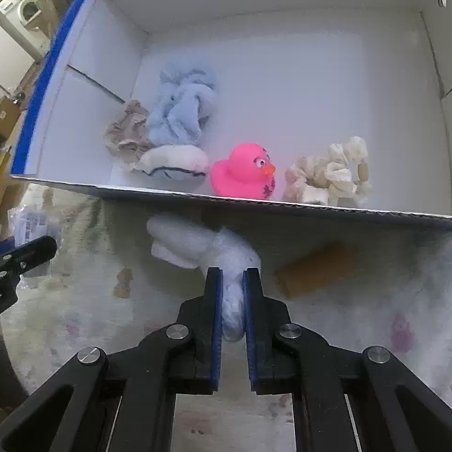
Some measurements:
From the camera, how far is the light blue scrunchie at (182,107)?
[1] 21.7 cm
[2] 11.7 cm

1

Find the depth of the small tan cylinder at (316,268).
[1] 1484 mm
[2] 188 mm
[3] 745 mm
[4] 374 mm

2

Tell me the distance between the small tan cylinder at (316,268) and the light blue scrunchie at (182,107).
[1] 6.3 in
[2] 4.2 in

1

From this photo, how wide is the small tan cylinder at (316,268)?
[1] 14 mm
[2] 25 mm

2

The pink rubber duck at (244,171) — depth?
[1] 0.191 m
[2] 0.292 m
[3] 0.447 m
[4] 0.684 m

1

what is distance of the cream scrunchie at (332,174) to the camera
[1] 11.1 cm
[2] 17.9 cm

2

